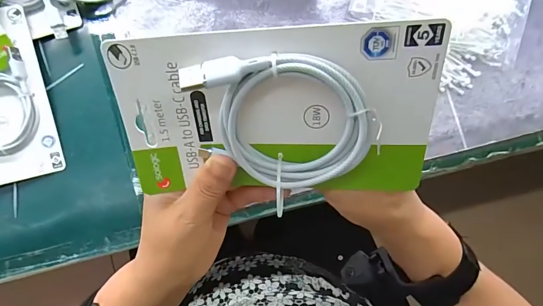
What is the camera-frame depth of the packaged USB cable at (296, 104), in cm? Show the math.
Opposite edges: (107, 74), (446, 56)
Real size parallel to the image plane: about 19.3 cm
Size in pixels = sqrt((446 - 107)^2 + (74 - 56)^2) = 339 px
Focal length: about 350 px
Distance = focal length * real size / size in pixels = 350 * 19.3 / 339 = 19.9 cm
